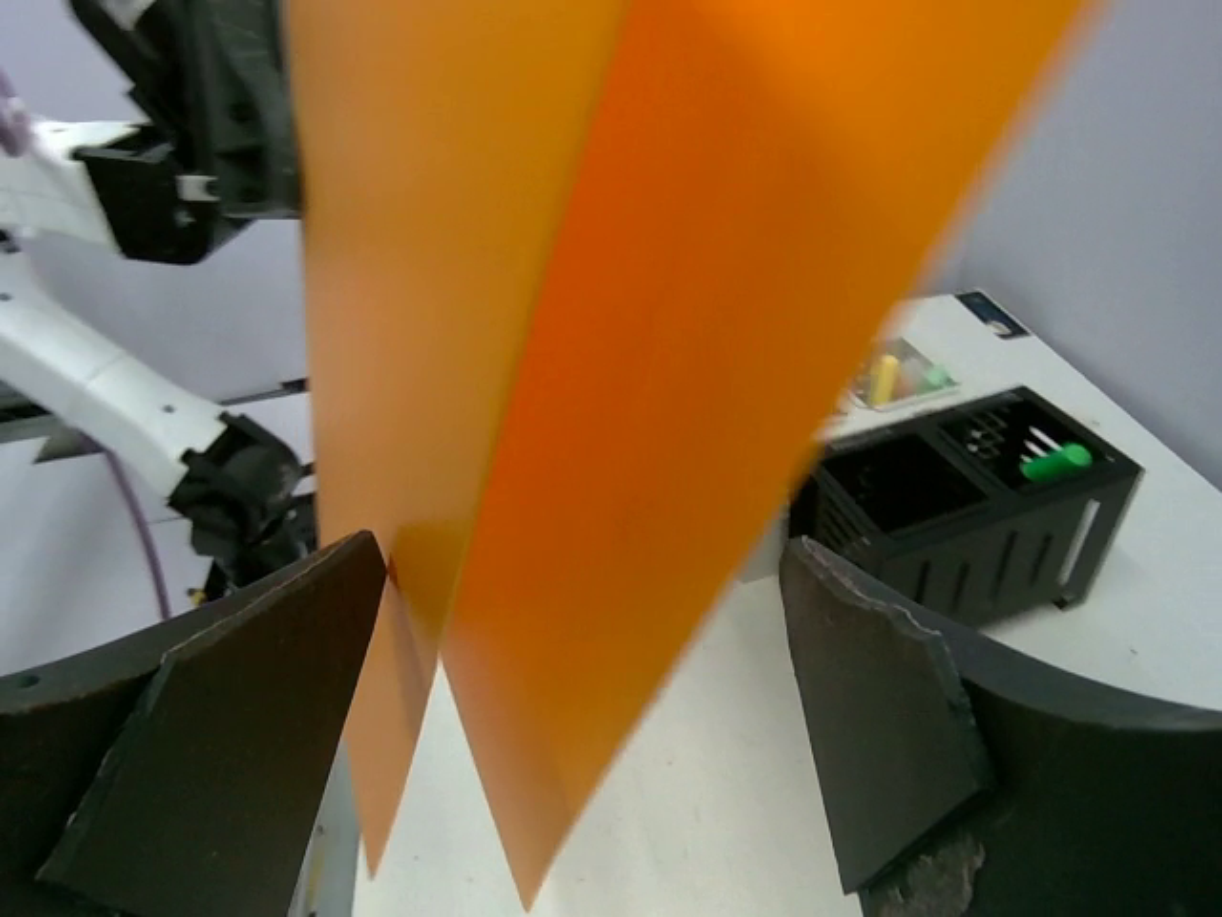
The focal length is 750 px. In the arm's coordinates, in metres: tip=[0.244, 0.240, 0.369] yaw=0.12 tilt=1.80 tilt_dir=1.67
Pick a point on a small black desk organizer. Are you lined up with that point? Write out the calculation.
Small black desk organizer: at (974, 505)
Spot straight below the gripper: below the image
Offset right in the image ≈ 0.212 m
Offset up in the image ≈ 0.236 m
Image right, in the arm's axes = (cos(yaw), sin(yaw)) = (cos(0.12), sin(0.12)) = (0.993, 0.120)
Image up, in the arm's axes = (-sin(yaw), cos(yaw)) = (-0.120, 0.993)
Move = offset right × image right + offset up × image up = 0.212 × (0.993, 0.120) + 0.236 × (-0.120, 0.993) = (0.182, 0.260) m
New position = tip + move = (0.244, 0.240) + (0.182, 0.260) = (0.426, 0.500) m
Distance to move = √(0.182² + 0.260²) = 0.317 m
Lined up (within 0.02 m)? 0.317 ≥ 0.02, so no
